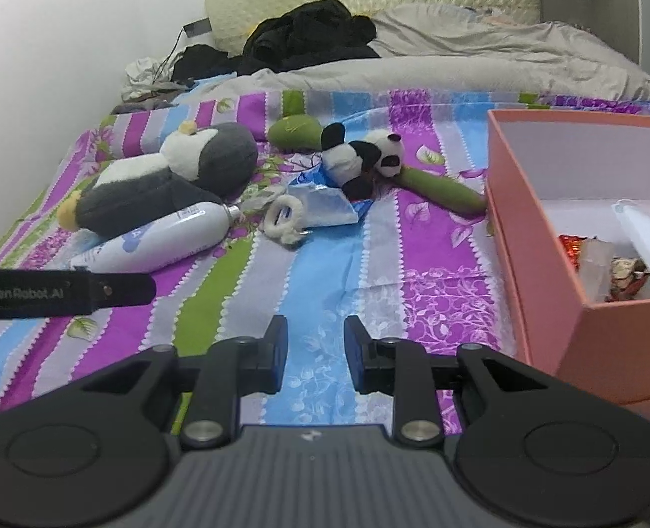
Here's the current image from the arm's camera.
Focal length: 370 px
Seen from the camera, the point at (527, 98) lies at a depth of 57.8 cm.
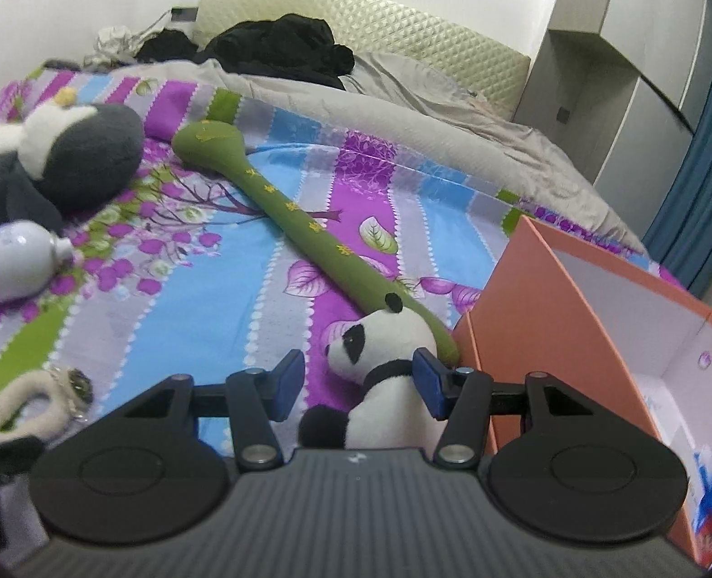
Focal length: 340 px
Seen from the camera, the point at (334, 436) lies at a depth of 15.6 cm.
